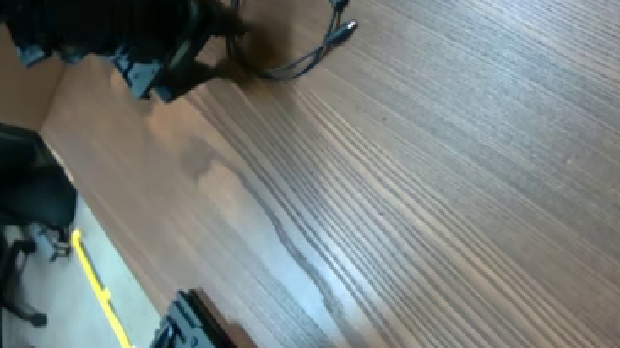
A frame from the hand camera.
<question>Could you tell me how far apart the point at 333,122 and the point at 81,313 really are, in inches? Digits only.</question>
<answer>83.1</answer>
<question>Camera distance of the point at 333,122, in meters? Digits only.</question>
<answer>0.463</answer>
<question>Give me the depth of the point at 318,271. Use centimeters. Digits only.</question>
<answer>45.7</answer>
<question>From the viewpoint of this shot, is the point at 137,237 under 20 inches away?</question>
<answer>No</answer>
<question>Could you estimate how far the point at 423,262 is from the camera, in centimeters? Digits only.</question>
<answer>39.6</answer>
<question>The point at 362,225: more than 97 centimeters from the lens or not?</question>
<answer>No</answer>
